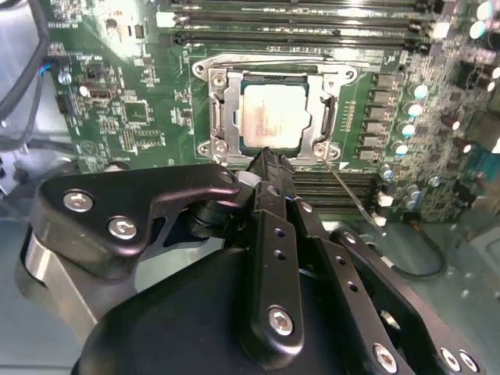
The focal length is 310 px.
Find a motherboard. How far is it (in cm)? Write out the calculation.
Pixel: (376, 90)
Endpoints: (61, 112), (494, 112)
Apparent size = 494 − 61 = 433 px
True size ≈ 28.4 cm
Depth = focal length × true size / apparent size = 310 × 28.4 / 433 = 20.3 cm
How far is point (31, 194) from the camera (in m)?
0.256
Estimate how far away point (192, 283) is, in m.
0.070
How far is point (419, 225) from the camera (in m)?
0.250
